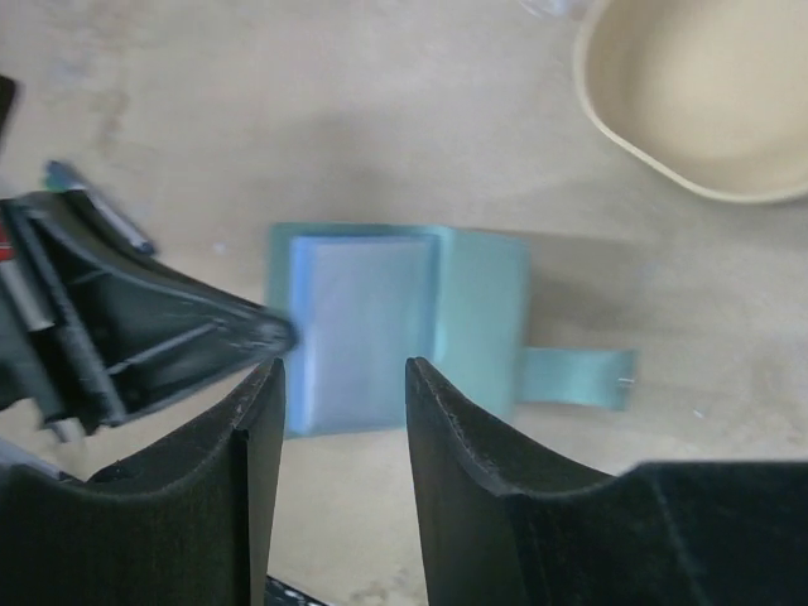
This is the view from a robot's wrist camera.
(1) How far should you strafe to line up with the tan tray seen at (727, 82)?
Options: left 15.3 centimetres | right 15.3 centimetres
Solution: right 15.3 centimetres
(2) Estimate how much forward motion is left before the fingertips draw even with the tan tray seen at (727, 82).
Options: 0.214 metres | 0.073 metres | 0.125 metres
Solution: 0.125 metres
